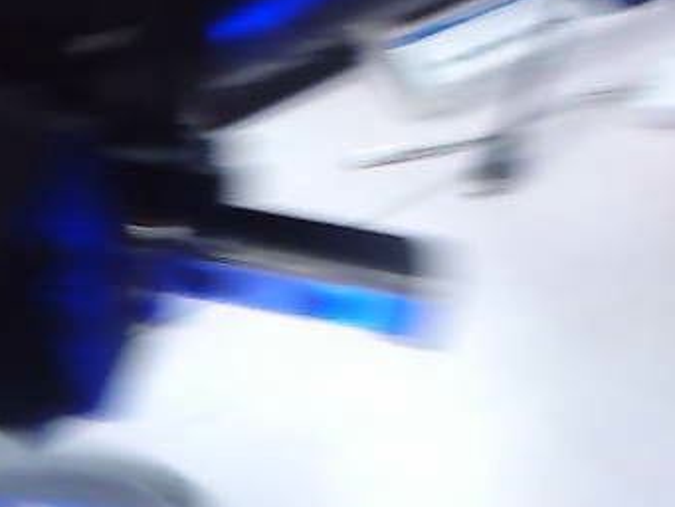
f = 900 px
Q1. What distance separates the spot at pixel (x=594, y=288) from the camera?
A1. Around 46cm.

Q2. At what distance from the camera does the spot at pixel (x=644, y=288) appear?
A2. Around 45cm.

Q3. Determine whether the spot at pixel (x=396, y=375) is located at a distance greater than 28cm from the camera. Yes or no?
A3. Yes.

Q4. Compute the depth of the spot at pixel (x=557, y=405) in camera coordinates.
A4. Around 41cm.

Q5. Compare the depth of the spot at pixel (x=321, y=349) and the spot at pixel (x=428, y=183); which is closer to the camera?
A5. The spot at pixel (x=321, y=349).

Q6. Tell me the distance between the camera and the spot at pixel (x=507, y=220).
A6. Around 52cm.

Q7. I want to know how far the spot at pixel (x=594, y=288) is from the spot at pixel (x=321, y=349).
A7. Around 14cm.

